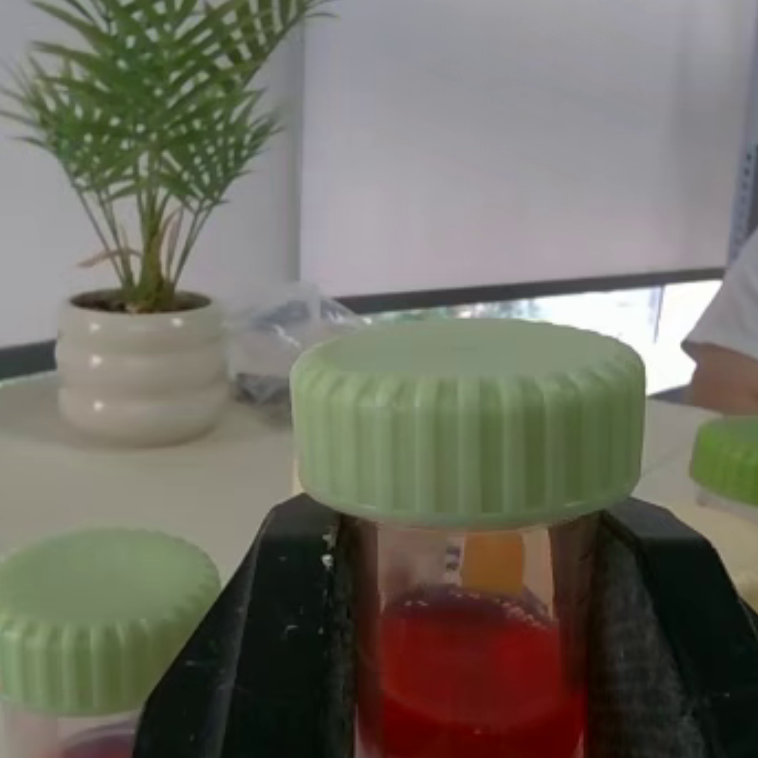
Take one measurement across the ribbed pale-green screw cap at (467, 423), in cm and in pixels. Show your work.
Real size ~ 3.0 cm
Endpoints: (295, 423), (641, 423)
Size in pixels = 641 - 295 = 346 px
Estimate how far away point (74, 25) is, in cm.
42.5
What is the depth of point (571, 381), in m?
0.071
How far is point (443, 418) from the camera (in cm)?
6.9
